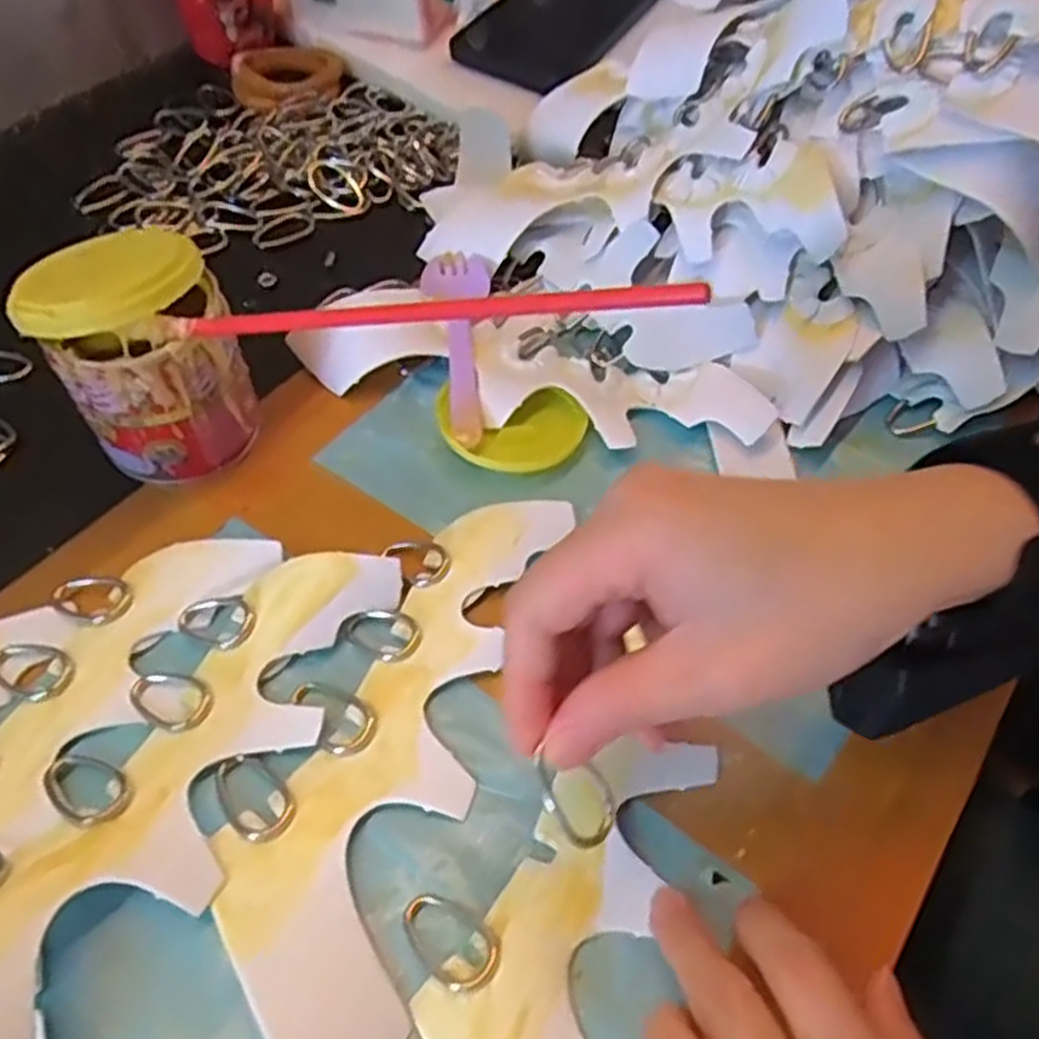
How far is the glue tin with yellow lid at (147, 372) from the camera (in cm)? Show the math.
Opposite edges: (77, 244), (215, 472)
Physical size ≈ 10.5 cm
Size in pixels = √((215 − 77)² + (472 − 244)²) = 267 px
Focal length ≈ 850 px
Depth = focal length × physical size / size in pixels = 850 × 10.5 / 267 = 33.4 cm
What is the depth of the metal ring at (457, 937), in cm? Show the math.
Opposite edges: (406, 908), (493, 976)
Physical size ≈ 3.4 cm
Size in pixels = √((493 − 406)² + (976 − 908)²) = 110 px
Depth = focal length × physical size / size in pixels = 850 × 3.4 / 110 = 26.3 cm
